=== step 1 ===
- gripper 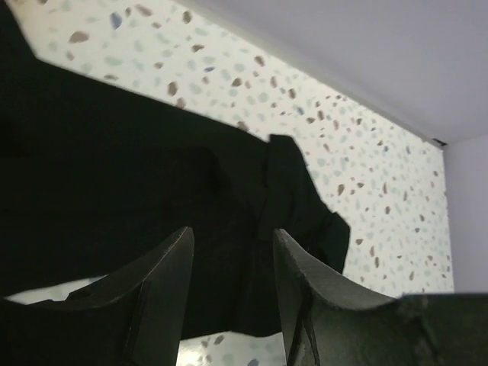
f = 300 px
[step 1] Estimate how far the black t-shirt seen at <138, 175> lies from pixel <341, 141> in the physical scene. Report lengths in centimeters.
37.7 centimeters
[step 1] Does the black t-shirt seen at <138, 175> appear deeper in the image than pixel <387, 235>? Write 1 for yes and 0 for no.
0
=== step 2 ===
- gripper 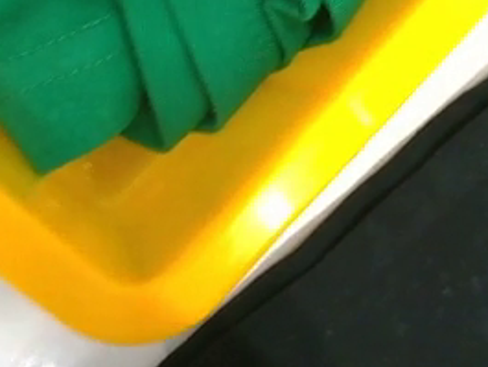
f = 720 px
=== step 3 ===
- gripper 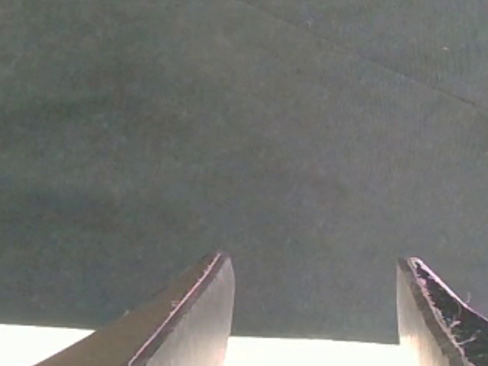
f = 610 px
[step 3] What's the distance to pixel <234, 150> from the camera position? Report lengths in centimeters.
24.0 centimeters
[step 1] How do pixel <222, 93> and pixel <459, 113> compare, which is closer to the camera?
pixel <222, 93>
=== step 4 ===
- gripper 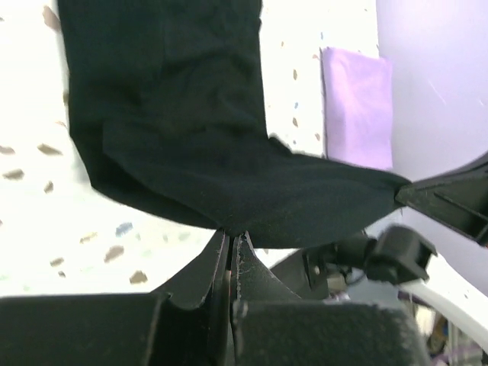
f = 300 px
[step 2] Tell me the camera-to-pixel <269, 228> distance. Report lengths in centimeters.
13.1 centimeters
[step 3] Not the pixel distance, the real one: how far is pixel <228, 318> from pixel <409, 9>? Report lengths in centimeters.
17.9 centimeters
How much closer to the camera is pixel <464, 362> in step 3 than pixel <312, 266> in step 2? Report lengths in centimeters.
12.4 centimeters
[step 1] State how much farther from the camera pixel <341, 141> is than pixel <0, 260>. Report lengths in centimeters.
29.4 centimeters
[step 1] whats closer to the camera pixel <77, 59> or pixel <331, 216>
pixel <77, 59>
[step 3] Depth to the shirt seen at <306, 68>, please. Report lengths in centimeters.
24.6 centimeters
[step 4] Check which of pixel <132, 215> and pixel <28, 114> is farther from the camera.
pixel <132, 215>
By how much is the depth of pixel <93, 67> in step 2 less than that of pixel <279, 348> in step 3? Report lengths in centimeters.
11.4 centimeters
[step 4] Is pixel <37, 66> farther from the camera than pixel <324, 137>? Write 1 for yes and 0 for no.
0
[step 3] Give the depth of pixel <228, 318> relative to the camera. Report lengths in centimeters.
14.1 centimeters
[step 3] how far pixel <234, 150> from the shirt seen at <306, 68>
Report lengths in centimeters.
4.5 centimeters
